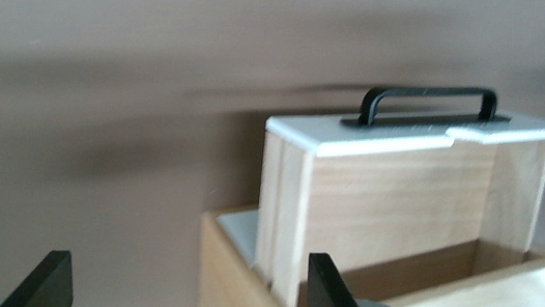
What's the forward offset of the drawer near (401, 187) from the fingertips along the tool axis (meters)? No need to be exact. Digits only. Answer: 0.27
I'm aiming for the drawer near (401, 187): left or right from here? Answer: right
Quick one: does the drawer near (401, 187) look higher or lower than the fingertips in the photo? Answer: higher
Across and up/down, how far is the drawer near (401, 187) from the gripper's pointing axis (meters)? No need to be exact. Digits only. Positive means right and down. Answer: 0.21, 0.05
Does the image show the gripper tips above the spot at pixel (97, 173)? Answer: no
